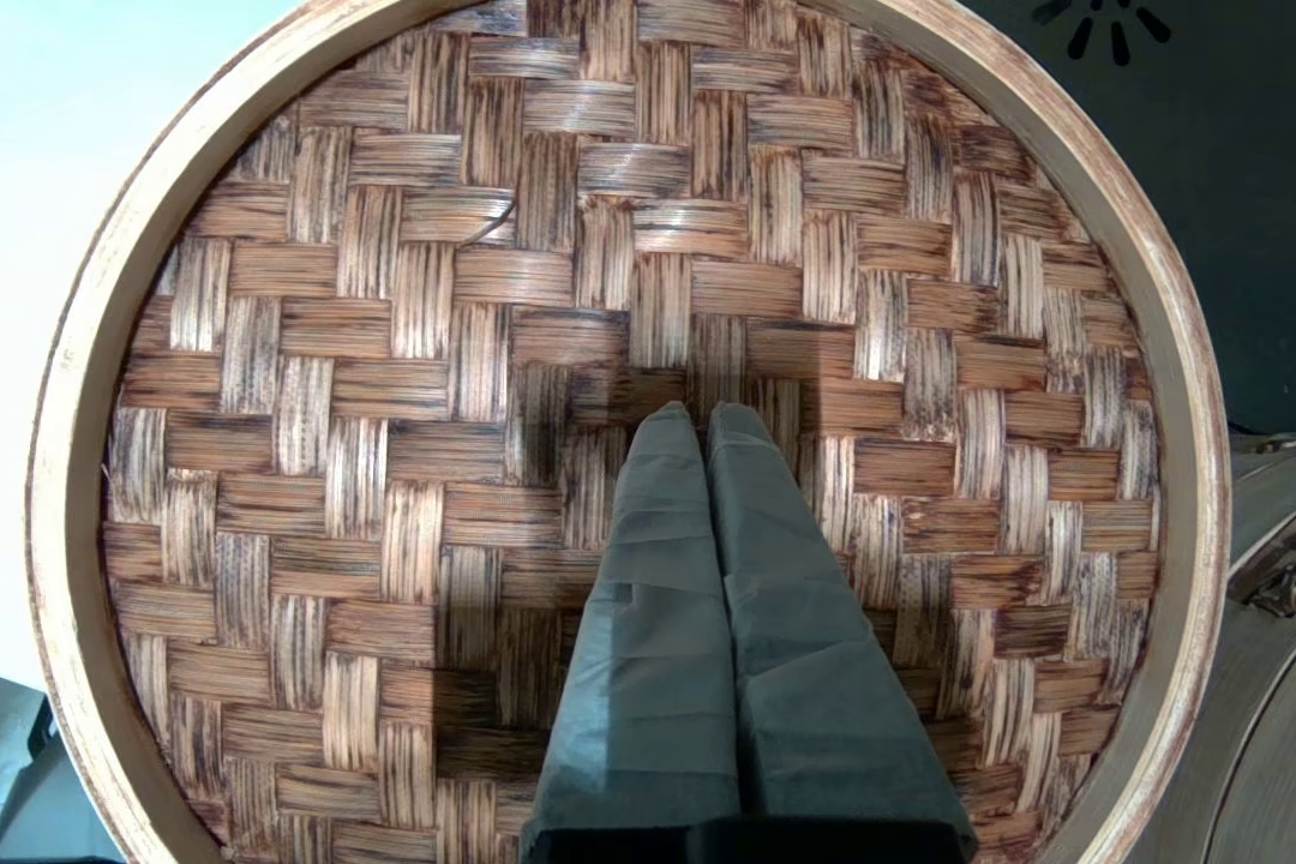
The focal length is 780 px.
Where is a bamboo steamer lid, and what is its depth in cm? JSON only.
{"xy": [391, 397], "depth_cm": 15.6}
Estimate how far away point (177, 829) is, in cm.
15.6
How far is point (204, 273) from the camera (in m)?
0.16
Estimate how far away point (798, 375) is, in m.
0.16
